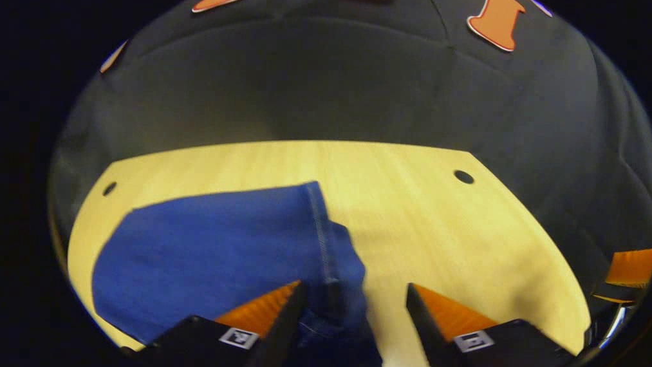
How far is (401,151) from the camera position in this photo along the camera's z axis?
19.15 inches

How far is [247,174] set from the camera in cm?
38.3

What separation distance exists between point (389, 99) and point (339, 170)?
0.218 m

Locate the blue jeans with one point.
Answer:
(217,251)

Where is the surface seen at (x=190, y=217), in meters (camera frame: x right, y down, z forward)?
(-0.231, 0.057, 0.289)

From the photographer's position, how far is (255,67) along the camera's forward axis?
1.204ft

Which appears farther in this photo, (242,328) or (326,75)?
(326,75)

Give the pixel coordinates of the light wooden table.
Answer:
[436, 225]

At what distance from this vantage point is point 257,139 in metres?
0.522

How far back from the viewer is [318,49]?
1.088 feet

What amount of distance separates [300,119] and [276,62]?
175 millimetres

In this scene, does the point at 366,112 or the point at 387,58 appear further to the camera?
the point at 366,112

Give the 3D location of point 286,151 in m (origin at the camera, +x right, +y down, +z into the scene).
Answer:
(-0.088, -0.081, 0.448)

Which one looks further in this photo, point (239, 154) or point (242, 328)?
point (239, 154)

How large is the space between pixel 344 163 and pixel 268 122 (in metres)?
0.232

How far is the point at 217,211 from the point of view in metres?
0.301

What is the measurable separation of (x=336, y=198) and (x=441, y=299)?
0.261 metres

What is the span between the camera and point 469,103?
1.237 feet

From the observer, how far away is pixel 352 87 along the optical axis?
0.401 metres
